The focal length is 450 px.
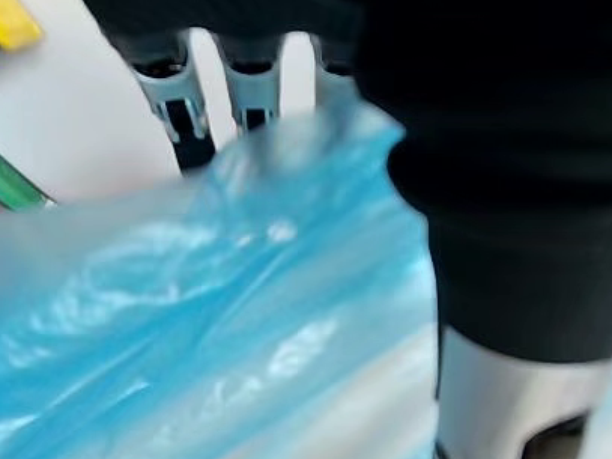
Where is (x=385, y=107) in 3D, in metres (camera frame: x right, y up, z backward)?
(0.010, 0.015, -0.060)

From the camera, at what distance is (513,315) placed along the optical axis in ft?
0.20

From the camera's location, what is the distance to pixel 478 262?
2.38 inches

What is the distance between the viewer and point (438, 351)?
77mm

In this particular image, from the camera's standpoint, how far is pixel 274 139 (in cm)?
10.3

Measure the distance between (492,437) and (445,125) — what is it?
5.1 centimetres

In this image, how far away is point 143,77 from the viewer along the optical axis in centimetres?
11.4

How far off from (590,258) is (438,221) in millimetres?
18

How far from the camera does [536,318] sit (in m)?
0.06

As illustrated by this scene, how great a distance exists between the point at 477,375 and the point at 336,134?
60mm

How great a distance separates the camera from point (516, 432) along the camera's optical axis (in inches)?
2.73

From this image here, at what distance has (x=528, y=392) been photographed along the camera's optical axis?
6.4 cm

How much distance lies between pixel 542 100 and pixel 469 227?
0.054 feet

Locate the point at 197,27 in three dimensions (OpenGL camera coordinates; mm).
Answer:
(-16, 30, -72)

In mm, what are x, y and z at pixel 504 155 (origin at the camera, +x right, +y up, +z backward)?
(23, 8, -53)

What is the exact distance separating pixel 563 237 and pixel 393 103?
26 millimetres

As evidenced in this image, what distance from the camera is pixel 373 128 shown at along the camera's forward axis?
0.11 metres
